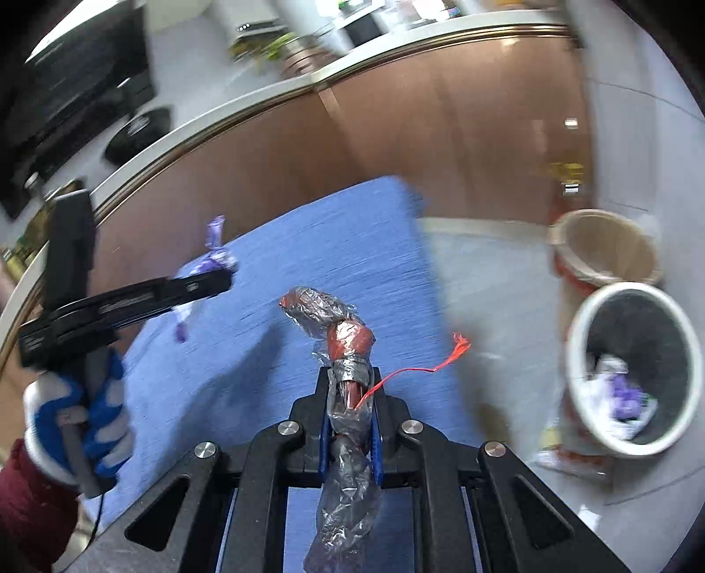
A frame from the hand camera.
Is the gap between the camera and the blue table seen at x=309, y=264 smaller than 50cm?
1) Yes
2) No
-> 1) Yes
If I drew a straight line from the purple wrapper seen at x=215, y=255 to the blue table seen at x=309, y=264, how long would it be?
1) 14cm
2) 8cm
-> 1) 14cm
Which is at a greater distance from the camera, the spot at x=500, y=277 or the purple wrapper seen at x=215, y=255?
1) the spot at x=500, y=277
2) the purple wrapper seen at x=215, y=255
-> 1) the spot at x=500, y=277
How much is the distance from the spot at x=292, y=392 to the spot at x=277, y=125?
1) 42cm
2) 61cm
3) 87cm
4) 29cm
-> 3) 87cm
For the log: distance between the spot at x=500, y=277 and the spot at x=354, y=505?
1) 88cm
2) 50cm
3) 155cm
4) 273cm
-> 1) 88cm
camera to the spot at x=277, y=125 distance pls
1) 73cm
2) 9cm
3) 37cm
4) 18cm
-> 1) 73cm
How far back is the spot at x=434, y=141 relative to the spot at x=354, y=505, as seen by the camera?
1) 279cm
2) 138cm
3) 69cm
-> 3) 69cm
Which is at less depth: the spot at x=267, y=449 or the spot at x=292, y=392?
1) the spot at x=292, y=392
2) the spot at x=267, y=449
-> 2) the spot at x=267, y=449
